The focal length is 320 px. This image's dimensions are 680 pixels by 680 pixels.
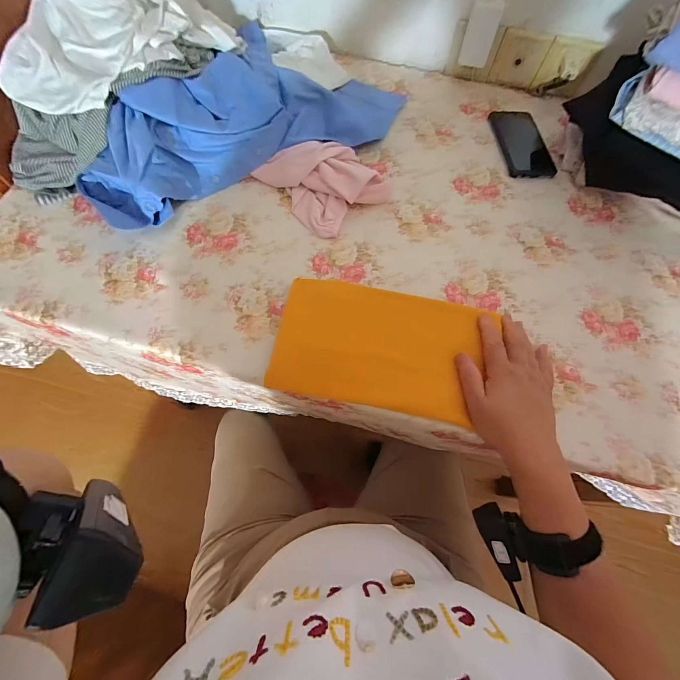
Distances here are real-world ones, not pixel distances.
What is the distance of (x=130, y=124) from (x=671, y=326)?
0.810 m

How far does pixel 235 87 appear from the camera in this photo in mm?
515

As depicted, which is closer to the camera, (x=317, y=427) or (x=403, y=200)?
(x=403, y=200)

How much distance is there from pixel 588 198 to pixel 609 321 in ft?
0.772

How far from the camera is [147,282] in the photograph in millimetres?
429

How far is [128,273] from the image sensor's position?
434mm

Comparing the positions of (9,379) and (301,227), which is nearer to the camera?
(301,227)

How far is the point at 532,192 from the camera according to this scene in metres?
0.521

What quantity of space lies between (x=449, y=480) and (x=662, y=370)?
0.338 m

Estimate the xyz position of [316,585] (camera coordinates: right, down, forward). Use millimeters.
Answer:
(-19, 198, 258)

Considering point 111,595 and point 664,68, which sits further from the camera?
point 664,68

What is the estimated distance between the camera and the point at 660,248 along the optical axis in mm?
496

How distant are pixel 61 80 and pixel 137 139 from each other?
0.442 feet

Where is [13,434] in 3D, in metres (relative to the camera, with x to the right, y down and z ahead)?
(-1.205, 0.347, 1.178)

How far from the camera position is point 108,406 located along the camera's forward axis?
1.266 meters

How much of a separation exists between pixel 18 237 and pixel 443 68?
2.638ft

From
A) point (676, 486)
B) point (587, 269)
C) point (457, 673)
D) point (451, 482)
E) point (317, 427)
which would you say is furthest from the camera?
point (317, 427)

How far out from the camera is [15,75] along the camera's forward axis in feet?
1.423

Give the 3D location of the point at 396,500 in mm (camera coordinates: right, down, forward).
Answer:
(99, 281, 559)

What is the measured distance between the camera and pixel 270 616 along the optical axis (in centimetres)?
22.5

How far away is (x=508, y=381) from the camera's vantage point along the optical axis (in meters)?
0.348

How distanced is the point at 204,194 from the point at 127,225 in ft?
0.393

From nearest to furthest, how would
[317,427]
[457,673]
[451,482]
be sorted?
[457,673], [451,482], [317,427]
